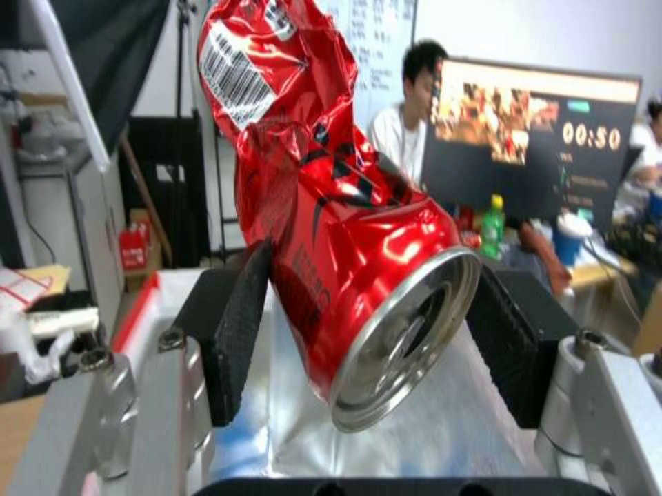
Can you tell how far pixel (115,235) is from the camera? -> 2.04 m
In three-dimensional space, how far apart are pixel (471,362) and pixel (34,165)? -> 1.61 m
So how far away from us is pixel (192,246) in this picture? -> 2.56 m
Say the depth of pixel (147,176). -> 2.34 m
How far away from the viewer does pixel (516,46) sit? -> 2.80 m
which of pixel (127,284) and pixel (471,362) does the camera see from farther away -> Pixel (127,284)
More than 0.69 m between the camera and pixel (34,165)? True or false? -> True
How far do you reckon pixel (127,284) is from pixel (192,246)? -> 0.52 m
